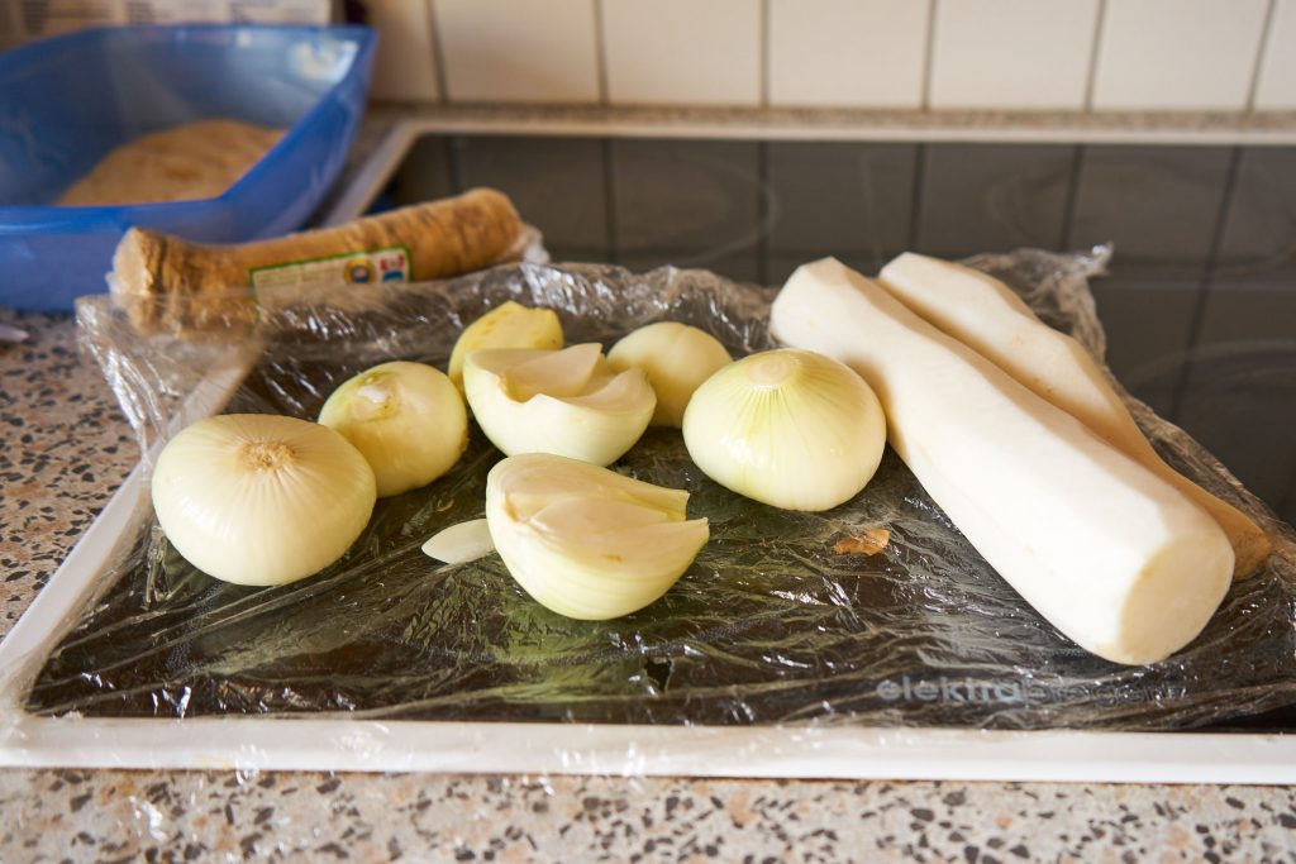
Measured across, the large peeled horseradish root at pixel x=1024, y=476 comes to 2.1 in.
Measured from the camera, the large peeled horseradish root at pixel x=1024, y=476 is 21.2 in away.
